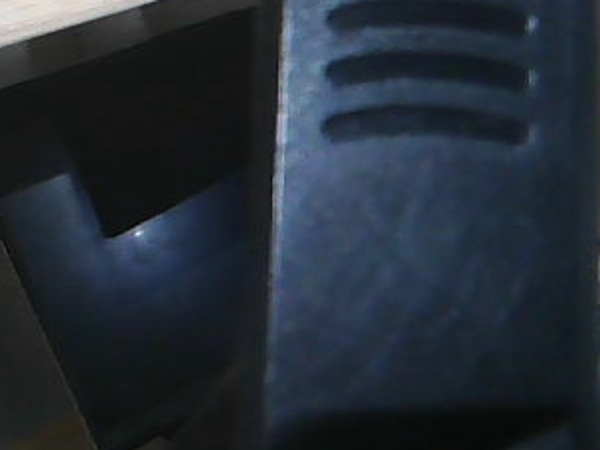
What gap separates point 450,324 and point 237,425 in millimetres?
21

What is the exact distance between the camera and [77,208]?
1.815ft

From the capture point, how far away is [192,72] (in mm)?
598

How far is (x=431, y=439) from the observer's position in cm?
8.3

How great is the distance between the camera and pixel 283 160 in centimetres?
8.7

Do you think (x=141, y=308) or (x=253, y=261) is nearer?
(x=253, y=261)

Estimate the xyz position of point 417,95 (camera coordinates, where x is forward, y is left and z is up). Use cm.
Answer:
(8.7, -1.1, 1.2)

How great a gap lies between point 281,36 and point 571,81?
27 mm

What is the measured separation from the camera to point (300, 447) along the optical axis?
83 mm

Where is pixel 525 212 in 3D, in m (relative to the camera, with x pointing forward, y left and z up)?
(0.085, -0.020, 0.001)

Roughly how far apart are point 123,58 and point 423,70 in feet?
1.704

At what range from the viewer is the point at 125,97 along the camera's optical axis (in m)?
0.577

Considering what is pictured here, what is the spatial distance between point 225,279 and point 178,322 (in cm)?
3.8

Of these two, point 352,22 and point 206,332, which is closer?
point 352,22

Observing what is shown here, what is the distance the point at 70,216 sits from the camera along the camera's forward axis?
55.1cm

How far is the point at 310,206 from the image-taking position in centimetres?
8.6

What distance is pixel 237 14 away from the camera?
2.051 ft

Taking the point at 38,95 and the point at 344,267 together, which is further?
the point at 38,95

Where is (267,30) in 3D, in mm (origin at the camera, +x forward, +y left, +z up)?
(90, 3, 18)

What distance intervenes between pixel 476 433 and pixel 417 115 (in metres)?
0.028
